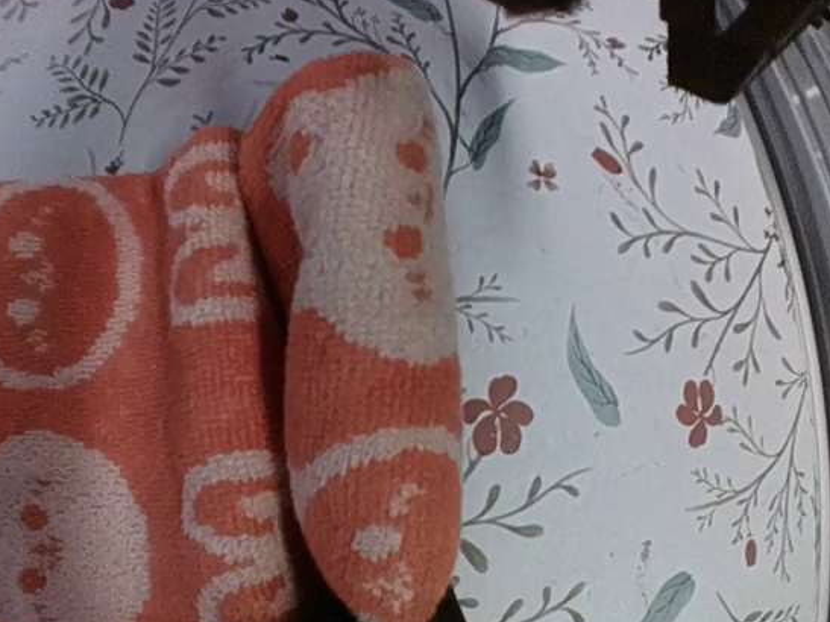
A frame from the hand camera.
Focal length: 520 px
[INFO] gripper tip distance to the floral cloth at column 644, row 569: 6.9 centimeters
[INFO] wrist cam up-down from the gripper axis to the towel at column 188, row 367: Up by 4.6 centimeters
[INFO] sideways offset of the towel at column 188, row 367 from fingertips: Left by 3.7 centimeters
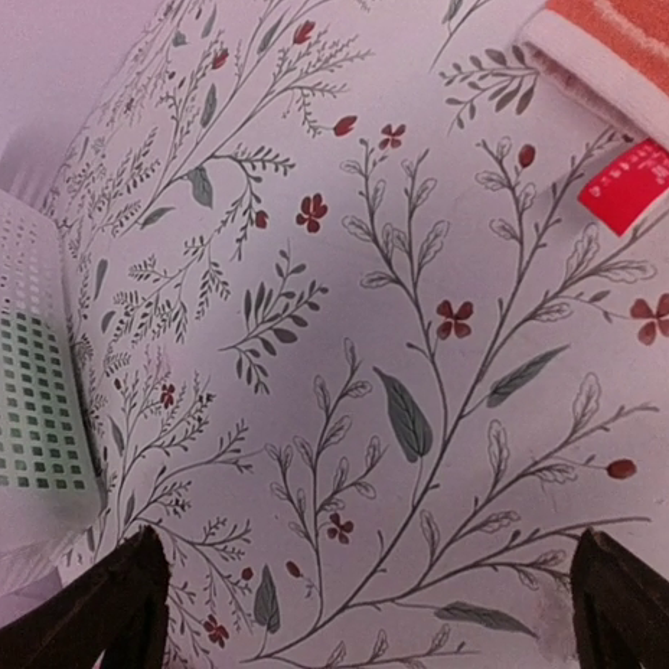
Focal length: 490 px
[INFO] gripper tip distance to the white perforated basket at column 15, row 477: 24.1 centimeters
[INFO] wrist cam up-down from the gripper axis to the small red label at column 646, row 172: Up by 7.4 centimeters
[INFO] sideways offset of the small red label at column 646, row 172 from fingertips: Right by 7.0 centimeters
